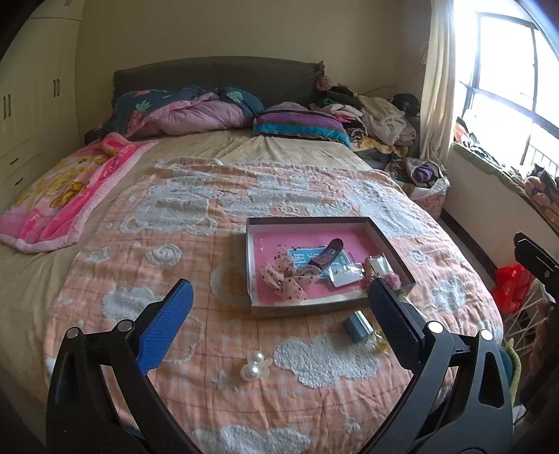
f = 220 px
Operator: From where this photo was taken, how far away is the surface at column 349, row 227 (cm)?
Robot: 51.3 cm
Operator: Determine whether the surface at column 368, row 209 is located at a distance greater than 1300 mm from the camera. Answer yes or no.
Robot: no
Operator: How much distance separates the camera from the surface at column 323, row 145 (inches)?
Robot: 45.8 in
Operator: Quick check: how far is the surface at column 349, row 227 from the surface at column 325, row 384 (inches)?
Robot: 14.5 in
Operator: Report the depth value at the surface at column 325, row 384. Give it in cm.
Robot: 23.0 cm
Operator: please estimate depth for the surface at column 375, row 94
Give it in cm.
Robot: 190.3 cm
